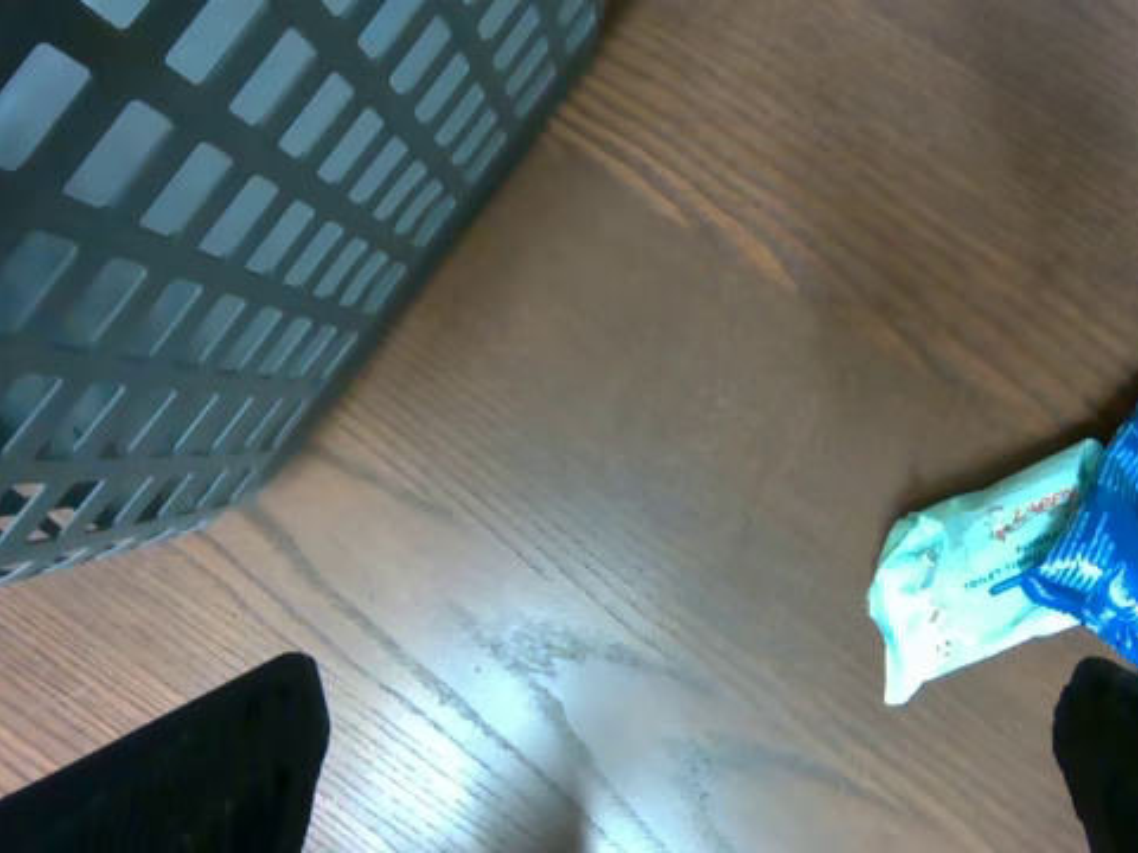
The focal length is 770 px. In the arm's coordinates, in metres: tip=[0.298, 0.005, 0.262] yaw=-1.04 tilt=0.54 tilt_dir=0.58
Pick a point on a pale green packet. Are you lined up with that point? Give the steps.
Pale green packet: pixel (951, 607)
Going straight down, the gripper lands at: (698, 548)
Offset right in the picture: about 0.108 m
Offset up in the picture: about -0.022 m
Picture right, in the arm's axes = (cos(yaw), sin(yaw)) = (cos(-1.04), sin(-1.04)) = (0.506, -0.862)
Picture up, in the arm's axes = (-sin(yaw), cos(yaw)) = (0.862, 0.506)
Move = offset right * picture right + offset up * picture up = 0.108 * (0.506, -0.862) + (-0.022) * (0.862, 0.506) = (0.036, -0.104) m
Target = tip + move = (0.298, 0.005) + (0.036, -0.104) = (0.334, -0.099) m
Length of the move = sqrt(0.036^2 + (-0.104)^2) = 0.110 m
Lined up (within 0.02 m)? 0.110 >= 0.02, so no
